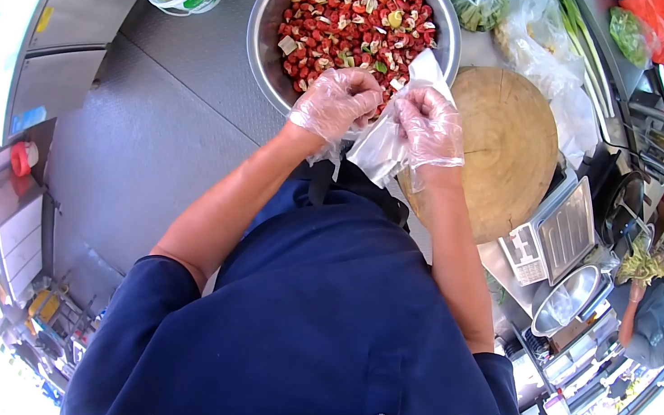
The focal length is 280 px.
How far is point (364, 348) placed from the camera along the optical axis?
20.8 cm

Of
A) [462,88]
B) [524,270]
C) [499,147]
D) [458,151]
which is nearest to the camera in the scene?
[458,151]

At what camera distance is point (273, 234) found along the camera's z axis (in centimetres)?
34.3

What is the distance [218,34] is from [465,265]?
1.41 meters

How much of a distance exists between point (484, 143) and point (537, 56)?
0.24 meters

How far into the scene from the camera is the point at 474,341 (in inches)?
12.14

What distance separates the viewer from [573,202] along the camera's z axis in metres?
0.58

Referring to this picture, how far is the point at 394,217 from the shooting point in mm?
468

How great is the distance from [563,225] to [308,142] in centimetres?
75.9

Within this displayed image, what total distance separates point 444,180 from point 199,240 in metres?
0.30

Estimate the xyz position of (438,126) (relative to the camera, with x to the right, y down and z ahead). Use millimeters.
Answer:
(119, -92, 288)

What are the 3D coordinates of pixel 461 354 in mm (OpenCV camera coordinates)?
(131, 152, 233)

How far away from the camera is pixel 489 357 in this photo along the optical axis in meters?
0.27

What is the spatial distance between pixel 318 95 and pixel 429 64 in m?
0.14

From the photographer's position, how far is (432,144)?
28.9 cm

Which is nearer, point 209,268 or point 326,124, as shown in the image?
point 326,124

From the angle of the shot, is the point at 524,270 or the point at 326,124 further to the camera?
the point at 524,270

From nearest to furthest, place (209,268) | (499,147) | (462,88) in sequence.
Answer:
(209,268)
(462,88)
(499,147)

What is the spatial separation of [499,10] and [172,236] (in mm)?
745

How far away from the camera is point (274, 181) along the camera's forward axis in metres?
0.34

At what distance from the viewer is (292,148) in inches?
12.27

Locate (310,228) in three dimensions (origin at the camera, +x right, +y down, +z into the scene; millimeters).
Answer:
(-26, 26, 339)
